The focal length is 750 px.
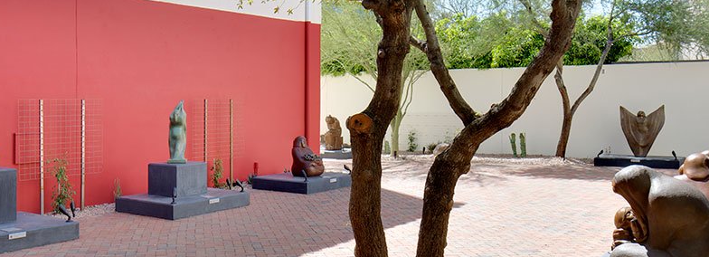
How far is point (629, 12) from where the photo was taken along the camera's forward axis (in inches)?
732

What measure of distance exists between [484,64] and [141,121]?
13422 mm

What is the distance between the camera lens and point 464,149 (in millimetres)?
4724

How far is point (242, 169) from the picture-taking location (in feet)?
45.4

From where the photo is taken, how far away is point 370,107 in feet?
15.6

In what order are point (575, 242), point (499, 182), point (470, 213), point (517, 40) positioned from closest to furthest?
point (575, 242) < point (470, 213) < point (499, 182) < point (517, 40)

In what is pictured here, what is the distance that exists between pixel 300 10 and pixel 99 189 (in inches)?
236

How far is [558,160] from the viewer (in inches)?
724

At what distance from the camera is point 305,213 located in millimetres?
10701

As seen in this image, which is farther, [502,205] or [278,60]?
[278,60]

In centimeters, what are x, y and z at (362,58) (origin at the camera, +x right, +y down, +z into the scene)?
(17, -189, 2019)

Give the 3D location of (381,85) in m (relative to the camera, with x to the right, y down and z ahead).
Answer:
(0.16, -0.27, 4.66)

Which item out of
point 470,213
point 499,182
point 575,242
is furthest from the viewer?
point 499,182

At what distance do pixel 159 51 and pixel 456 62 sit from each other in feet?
39.4

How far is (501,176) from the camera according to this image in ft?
50.8

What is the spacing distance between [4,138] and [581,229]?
7.42 metres

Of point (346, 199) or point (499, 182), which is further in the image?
point (499, 182)

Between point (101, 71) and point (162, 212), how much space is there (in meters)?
2.44

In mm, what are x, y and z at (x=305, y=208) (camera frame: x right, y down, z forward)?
(-745, 1165, 11145)

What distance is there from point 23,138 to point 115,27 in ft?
7.35

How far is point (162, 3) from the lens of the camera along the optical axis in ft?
39.3

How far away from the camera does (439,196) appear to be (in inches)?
188
